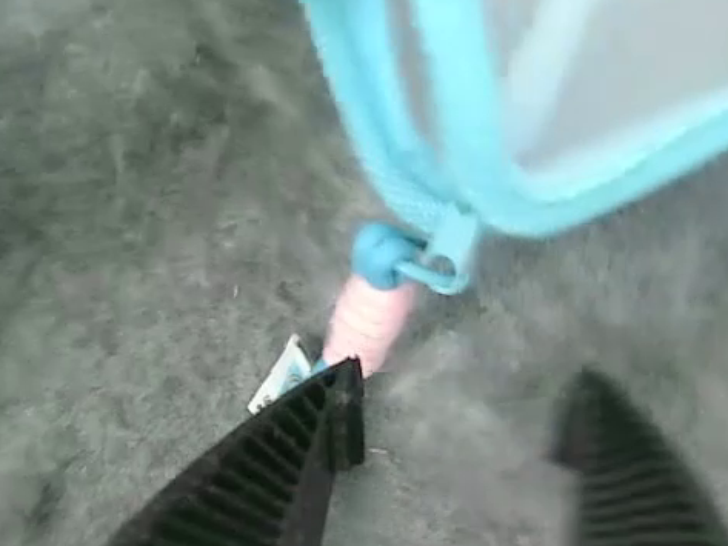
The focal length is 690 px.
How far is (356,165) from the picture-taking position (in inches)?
8.01

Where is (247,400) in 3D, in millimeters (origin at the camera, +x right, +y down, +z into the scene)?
(-34, 37, 205)

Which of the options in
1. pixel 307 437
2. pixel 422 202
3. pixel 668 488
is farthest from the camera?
pixel 422 202

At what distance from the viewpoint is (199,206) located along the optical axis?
203mm

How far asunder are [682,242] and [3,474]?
0.688ft

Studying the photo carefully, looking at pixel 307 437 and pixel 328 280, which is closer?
pixel 307 437

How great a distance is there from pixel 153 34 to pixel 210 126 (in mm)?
29

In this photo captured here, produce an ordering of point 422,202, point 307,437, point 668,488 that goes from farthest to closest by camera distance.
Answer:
point 422,202 > point 307,437 > point 668,488

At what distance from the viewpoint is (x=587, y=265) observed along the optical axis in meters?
0.206

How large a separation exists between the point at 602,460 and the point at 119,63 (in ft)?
0.550

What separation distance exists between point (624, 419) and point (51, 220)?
0.535 ft

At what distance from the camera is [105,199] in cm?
20.2

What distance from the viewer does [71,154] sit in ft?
0.661

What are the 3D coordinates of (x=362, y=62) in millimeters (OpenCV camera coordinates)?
(0, -56, 186)

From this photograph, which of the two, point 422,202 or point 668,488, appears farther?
point 422,202

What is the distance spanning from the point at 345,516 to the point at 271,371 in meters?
0.048

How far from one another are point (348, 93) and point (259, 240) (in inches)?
1.95

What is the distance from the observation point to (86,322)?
0.204 m

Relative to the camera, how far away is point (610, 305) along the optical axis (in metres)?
0.207

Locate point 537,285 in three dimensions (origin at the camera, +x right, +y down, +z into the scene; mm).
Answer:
(53, 4, 206)

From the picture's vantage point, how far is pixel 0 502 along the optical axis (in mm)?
205

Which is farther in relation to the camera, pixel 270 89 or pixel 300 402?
pixel 270 89

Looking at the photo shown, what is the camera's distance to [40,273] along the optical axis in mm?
203
